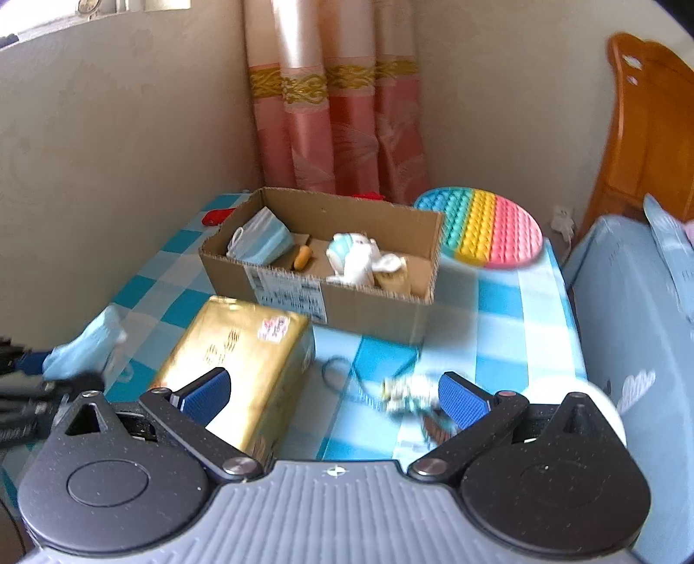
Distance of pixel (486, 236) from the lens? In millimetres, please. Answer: 396 mm
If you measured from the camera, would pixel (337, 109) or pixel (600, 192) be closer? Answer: pixel (337, 109)
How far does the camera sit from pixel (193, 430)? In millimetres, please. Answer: 68 mm
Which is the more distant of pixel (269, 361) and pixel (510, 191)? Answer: pixel (510, 191)
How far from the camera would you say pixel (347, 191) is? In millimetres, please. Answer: 653 mm
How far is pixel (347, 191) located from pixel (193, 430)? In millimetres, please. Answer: 641 mm
